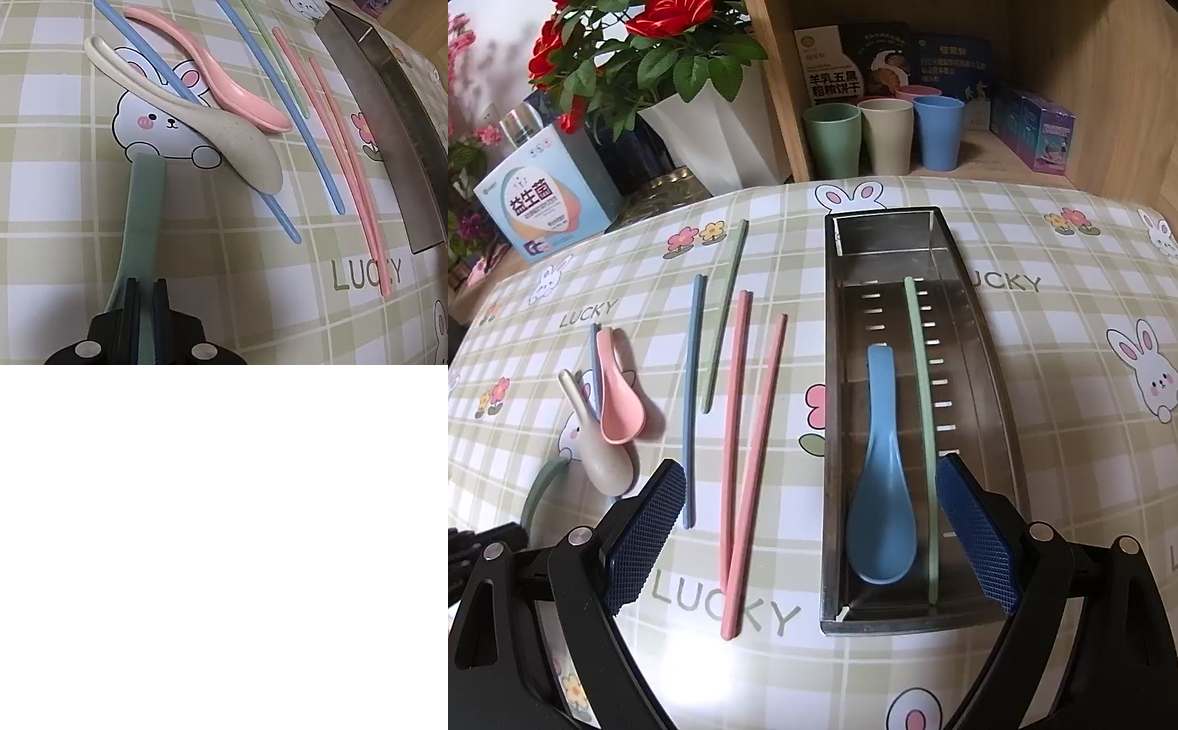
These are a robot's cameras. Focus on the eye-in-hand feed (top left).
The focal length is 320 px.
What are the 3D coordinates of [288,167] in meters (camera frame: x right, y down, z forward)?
(0.044, -0.010, 0.217)

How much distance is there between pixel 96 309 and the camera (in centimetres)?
12.5

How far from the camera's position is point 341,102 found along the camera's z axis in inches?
11.66

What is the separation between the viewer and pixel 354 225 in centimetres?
22.6

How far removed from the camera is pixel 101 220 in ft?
0.47

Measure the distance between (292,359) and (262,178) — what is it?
103 millimetres

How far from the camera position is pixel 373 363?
0.18 meters

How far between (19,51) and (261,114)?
0.16 metres

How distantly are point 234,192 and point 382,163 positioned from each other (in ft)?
0.59

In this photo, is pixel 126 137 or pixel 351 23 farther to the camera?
pixel 351 23

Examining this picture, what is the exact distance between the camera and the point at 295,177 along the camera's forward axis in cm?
21.6

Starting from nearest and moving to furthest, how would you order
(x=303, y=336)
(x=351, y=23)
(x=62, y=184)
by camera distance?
(x=62, y=184)
(x=303, y=336)
(x=351, y=23)

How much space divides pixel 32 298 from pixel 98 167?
73 millimetres

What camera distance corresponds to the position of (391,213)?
0.26 meters

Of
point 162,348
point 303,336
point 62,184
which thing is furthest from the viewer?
point 303,336

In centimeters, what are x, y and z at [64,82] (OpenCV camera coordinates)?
(-9.1, -6.1, 16.8)

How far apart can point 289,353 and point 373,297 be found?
8.8 cm

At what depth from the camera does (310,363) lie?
16.3cm

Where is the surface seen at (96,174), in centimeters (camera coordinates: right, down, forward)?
(-6.3, -0.4, 15.3)

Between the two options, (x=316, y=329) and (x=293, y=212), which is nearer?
(x=316, y=329)

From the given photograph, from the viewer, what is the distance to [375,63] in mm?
369

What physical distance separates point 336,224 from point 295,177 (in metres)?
0.04
